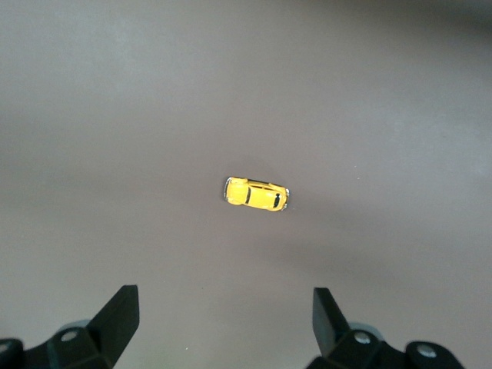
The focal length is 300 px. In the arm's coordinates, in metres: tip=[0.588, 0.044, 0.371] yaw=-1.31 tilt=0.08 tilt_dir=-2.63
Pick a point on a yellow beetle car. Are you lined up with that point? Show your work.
Yellow beetle car: pixel (241, 191)
Spot straight below the gripper: (235, 179)
Offset right in the picture ≈ 0.010 m
Offset up in the picture ≈ -0.019 m
Picture right, in the arm's axes = (cos(yaw), sin(yaw)) = (cos(-1.31), sin(-1.31)) = (0.258, -0.966)
Picture up, in the arm's axes = (-sin(yaw), cos(yaw)) = (0.966, 0.258)
Move = offset right · picture right + offset up · picture up = 0.010 · (0.258, -0.966) + (-0.019) · (0.966, 0.258) = (-0.016, -0.015) m
Goal = tip + move = (0.588, 0.044) + (-0.016, -0.015) = (0.572, 0.029) m
Distance to move = √((-0.016)² + (-0.015)²) = 0.022 m
Lined up (within 0.02 m)? 0.022 ≥ 0.02, so no
